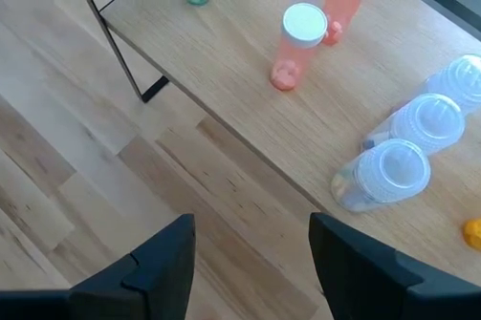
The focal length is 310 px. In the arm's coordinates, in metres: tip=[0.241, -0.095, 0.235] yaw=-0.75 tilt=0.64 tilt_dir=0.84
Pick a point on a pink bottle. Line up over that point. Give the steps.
Pink bottle: pixel (305, 23)
Going straight down, the gripper lands at: (239, 250)
Offset right in the image ≈ 0.033 m
Offset up in the image ≈ 0.119 m
Image right, in the arm's axes = (cos(yaw), sin(yaw)) = (cos(-0.75), sin(-0.75)) = (0.732, -0.682)
Image up, in the arm's axes = (-sin(yaw), cos(yaw)) = (0.682, 0.732)
Move = offset right × image right + offset up × image up = 0.033 × (0.732, -0.682) + 0.119 × (0.682, 0.732) = (0.105, 0.065) m
Target = tip + move = (0.241, -0.095) + (0.105, 0.065) = (0.346, -0.030) m
Length of the move = √(0.105² + 0.065²) = 0.123 m
Already lined up (within 0.02 m)? 0.123 ≥ 0.02, so no
